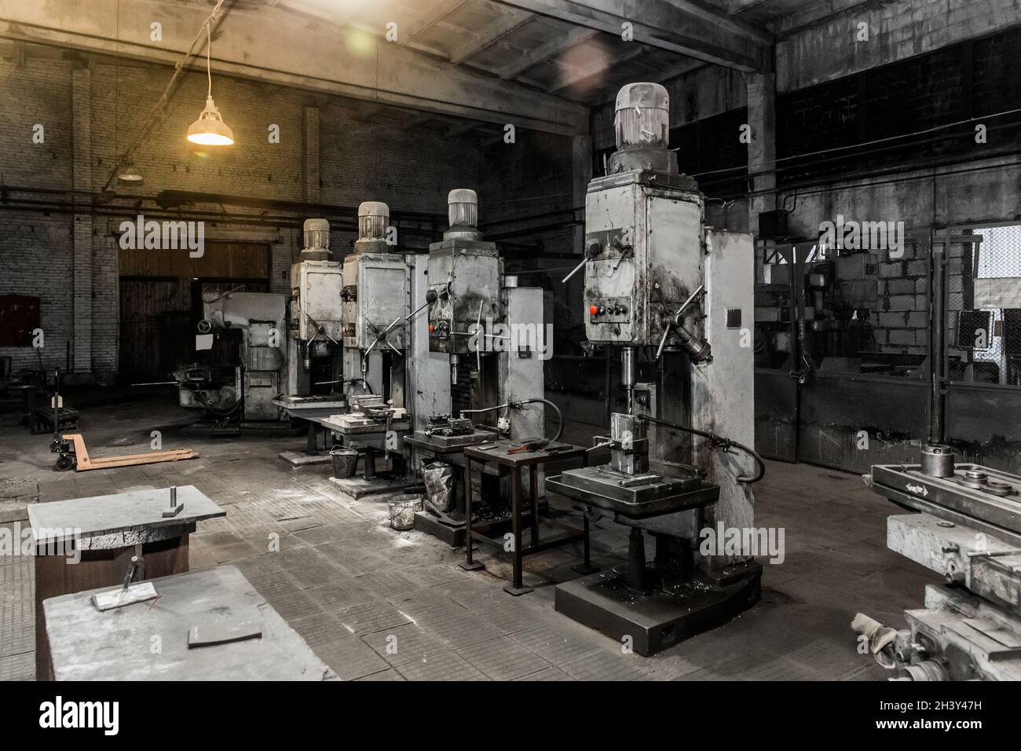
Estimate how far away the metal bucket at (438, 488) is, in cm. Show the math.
Opposite edges: (435, 461), (443, 515)
Physical span ≈ 39.0 cm
Span in pixels = √((443 − 435)² + (515 − 461)²) = 55 px
Focal length ≈ 690 px
Depth = focal length × physical span ÷ span in pixels = 690 × 39.0 ÷ 55 = 489.3 cm
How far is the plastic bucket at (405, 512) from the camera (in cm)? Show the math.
Opposite edges: (405, 493), (405, 531)
Physical span ≈ 27.4 cm
Span in pixels = 531 − 493 = 38 px
Depth = focal length × physical span ÷ span in pixels = 690 × 27.4 ÷ 38 = 497.5 cm
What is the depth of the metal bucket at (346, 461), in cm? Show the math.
Opposite edges: (342, 447), (342, 479)
Physical span ≈ 30.0 cm
Span in pixels = 479 − 447 = 32 px
Depth = focal length × physical span ÷ span in pixels = 690 × 30.0 ÷ 32 = 646.9 cm
